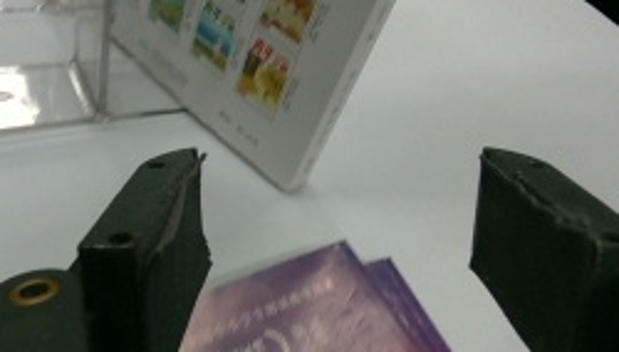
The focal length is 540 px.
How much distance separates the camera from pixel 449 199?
0.302m

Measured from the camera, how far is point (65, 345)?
57 mm

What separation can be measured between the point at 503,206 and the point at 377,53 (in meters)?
0.311

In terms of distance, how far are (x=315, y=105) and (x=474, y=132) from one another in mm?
162

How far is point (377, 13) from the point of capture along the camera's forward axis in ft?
0.663

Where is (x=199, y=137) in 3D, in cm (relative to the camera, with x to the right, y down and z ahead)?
(-5.7, -2.0, 27.4)

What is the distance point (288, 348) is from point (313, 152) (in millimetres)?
95

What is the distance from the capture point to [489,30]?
47.3 cm

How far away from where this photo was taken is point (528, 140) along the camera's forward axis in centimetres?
37.0

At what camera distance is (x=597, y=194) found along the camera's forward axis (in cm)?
34.9

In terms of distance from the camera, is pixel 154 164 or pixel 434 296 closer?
pixel 154 164

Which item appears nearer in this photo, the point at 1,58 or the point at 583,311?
the point at 583,311

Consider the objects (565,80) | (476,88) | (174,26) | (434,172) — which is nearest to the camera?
(174,26)

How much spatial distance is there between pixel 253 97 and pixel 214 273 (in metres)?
0.082

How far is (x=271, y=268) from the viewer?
208 mm

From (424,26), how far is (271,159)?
242 mm

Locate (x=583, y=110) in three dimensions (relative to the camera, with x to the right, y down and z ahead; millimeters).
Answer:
(215, -52, 424)

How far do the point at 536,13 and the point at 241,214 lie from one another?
1.397ft

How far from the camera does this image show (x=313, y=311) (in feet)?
0.665

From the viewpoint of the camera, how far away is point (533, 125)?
1.262 feet

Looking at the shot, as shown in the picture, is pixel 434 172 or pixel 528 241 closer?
pixel 528 241

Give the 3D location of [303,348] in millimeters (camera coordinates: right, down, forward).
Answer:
(-2, 60, 191)

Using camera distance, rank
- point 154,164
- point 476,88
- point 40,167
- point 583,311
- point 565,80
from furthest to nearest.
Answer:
point 565,80, point 476,88, point 40,167, point 154,164, point 583,311
